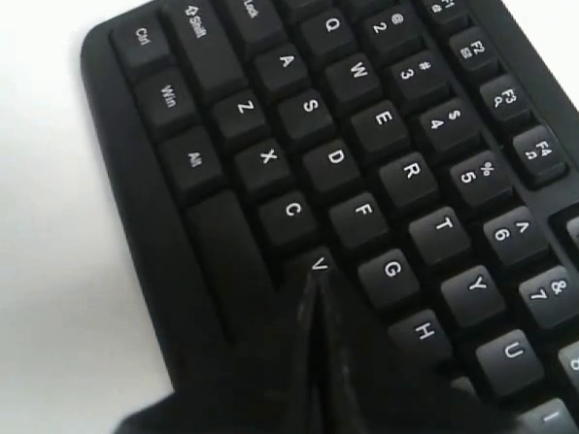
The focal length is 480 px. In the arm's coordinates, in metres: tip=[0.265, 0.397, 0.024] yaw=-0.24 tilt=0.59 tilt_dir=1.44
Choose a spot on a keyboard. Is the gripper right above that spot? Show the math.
Keyboard: at (383, 134)
Going straight down, the gripper lands at: (318, 329)
Offset right in the picture ~ 0.019 m
Offset up in the picture ~ 0.059 m
Picture right, in the arm's axes = (cos(yaw), sin(yaw)) = (cos(-0.24), sin(-0.24)) = (0.971, -0.238)
Picture up, in the arm's axes = (-sin(yaw), cos(yaw)) = (0.238, 0.971)
Move = offset right * picture right + offset up * picture up = 0.019 * (0.971, -0.238) + 0.059 * (0.238, 0.971) = (0.032, 0.053) m
New position = tip + move = (0.265, 0.397) + (0.032, 0.053) = (0.297, 0.450) m
Length of the move = sqrt(0.032**2 + 0.053**2) = 0.062 m
Lined up (within 0.02 m)? 0.062 >= 0.02, so no
